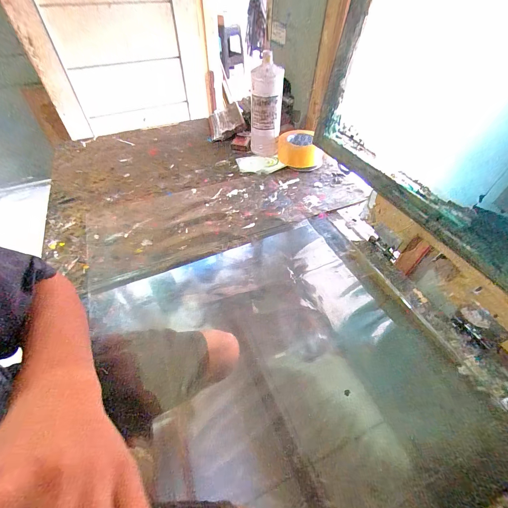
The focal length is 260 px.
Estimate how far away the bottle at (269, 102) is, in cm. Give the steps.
Edge pixels: (270, 50), (261, 156)
Actual span ≈ 28.0 cm
Apparent span = √((270 − 261)² + (156 − 50)²) = 106 px
Distance = focal length × actual span / apparent span = 260 × 28.0 / 106 = 68.7 cm
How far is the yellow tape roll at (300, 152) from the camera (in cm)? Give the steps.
Edge pixels: (277, 153), (323, 153)
Actual span ≈ 13.0 cm
Apparent span = 323 − 277 = 46 px
Distance = focal length × actual span / apparent span = 260 × 13.0 / 46 = 73.5 cm
